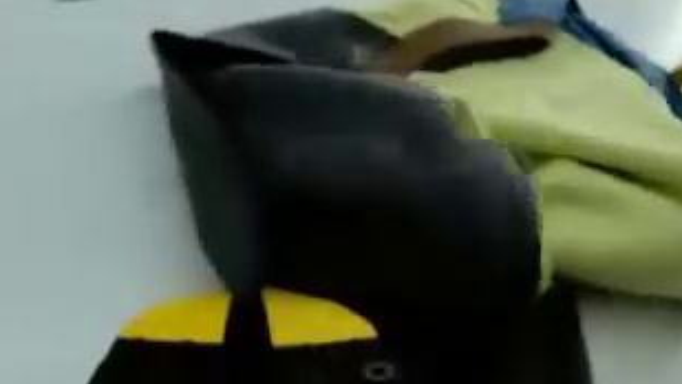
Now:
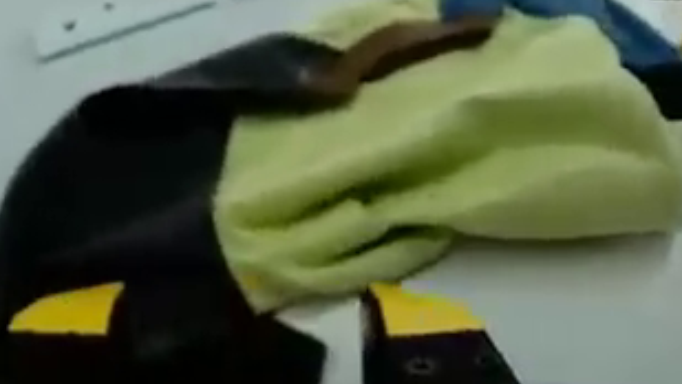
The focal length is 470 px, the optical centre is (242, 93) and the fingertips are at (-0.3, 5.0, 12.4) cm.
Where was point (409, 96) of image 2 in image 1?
[474, 93]
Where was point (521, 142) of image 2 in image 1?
[585, 167]
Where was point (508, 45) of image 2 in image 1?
[558, 64]
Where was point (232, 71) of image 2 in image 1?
[284, 39]
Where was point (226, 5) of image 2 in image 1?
out of view
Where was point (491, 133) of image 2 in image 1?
[557, 151]
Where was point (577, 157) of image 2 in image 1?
[644, 202]
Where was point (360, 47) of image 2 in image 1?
[417, 36]
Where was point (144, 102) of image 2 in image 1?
[202, 56]
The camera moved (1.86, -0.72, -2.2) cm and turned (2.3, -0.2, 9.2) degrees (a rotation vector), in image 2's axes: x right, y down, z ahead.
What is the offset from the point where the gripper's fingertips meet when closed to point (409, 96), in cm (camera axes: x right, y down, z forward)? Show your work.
Same point in image 1: (474, 93)
Lens distortion: too large to triangulate
Depth ≈ 23.3 cm
Right of the camera ≈ 8.7 cm
Down from the camera ≈ 0.1 cm
Offset = (right, down, depth) − fingertips = (8.7, 0.1, 23.3) − (-0.3, 5.0, 12.4) = (9.0, -4.9, 10.9) cm
Would closing now pinch that exact spot? no
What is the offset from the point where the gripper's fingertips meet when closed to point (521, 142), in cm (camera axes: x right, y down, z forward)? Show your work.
Same point in image 1: (585, 167)
Lens distortion: too large to triangulate
Depth ≈ 16.0 cm
Right of the camera ≈ 11.0 cm
Down from the camera ≈ 1.9 cm
Offset = (right, down, depth) − fingertips = (11.0, 1.9, 16.0) − (-0.3, 5.0, 12.4) = (11.3, -3.1, 3.6) cm
Would closing now pinch that exact spot? no
